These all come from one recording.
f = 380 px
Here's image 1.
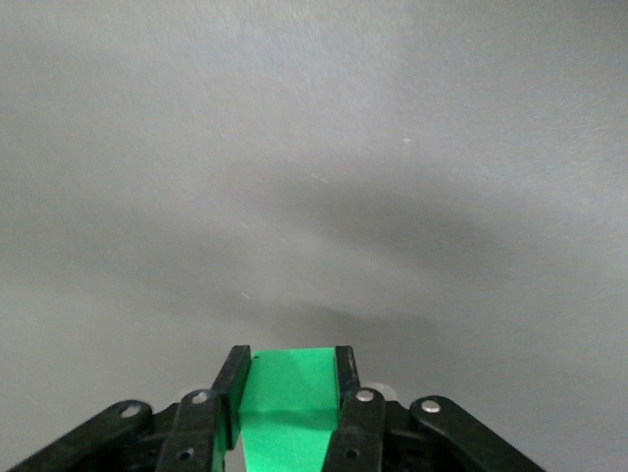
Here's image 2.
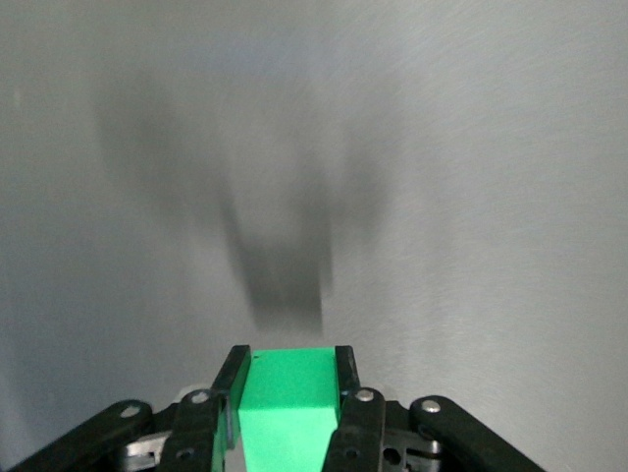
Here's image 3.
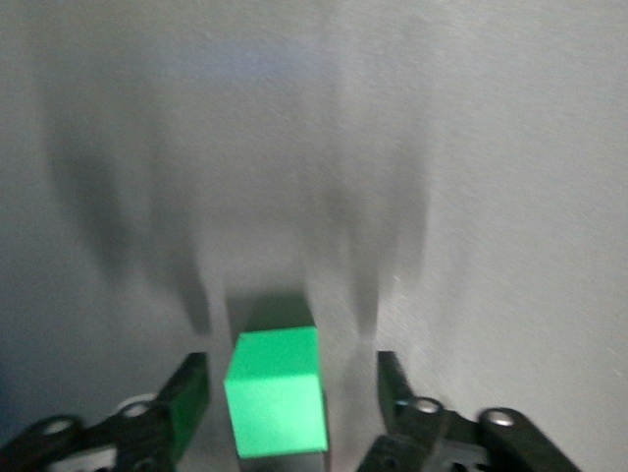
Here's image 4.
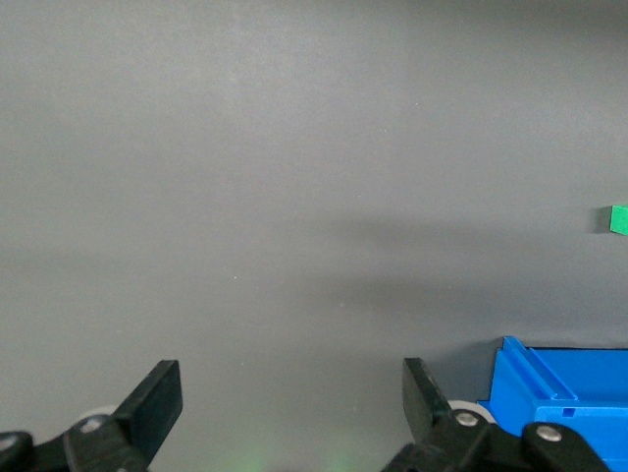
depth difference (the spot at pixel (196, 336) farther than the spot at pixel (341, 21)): 12.2 centimeters
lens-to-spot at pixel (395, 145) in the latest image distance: 48.9 centimeters
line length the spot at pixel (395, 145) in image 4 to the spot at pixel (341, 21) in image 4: 16.2 centimeters
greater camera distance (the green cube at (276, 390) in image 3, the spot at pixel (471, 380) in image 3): The spot at pixel (471, 380) in image 3
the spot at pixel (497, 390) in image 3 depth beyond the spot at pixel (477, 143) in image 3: 3.1 centimeters
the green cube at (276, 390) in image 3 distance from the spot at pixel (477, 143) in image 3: 11.6 centimeters
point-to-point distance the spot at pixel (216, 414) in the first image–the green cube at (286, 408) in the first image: 2.6 centimeters
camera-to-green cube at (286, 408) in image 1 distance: 12.5 centimeters
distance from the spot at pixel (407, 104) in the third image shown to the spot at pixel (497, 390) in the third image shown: 13.4 centimeters
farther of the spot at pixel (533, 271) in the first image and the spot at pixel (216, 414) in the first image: The spot at pixel (533, 271) in the first image
